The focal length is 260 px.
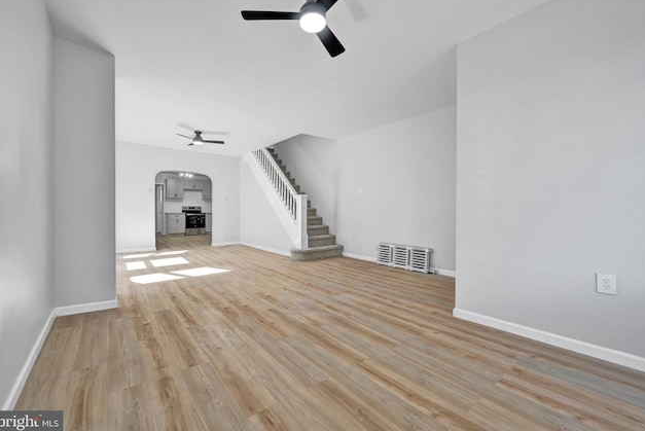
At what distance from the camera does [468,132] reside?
94.8 inches

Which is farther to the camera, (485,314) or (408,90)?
(408,90)

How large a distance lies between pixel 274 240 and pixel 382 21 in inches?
199

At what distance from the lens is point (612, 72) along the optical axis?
1753mm

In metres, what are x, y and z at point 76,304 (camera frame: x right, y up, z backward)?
(-2.37, -0.86, -2.49)

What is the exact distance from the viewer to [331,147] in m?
6.11

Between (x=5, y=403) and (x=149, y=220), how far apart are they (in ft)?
19.8

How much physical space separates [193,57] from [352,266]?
149 inches

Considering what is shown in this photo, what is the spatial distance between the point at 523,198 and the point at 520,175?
186 millimetres

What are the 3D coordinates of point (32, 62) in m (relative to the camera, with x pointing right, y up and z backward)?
(-1.92, 1.02, -1.71)

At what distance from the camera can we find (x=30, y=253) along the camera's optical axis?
1.65m

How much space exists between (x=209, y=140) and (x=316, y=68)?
155 inches

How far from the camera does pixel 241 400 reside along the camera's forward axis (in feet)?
4.41

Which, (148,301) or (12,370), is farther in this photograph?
(148,301)

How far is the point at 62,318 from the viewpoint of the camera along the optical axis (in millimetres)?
2369

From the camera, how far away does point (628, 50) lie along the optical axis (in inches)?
67.1

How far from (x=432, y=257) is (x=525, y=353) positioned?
248cm

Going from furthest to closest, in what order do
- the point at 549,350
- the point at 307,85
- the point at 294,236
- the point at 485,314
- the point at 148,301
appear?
the point at 294,236 → the point at 307,85 → the point at 148,301 → the point at 485,314 → the point at 549,350

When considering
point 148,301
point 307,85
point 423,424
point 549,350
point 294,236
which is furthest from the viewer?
point 294,236

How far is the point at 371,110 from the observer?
166 inches

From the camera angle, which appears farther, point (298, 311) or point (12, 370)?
point (298, 311)

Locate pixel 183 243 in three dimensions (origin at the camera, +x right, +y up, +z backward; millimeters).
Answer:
(-4295, -858, -8009)

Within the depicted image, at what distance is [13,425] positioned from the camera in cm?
111
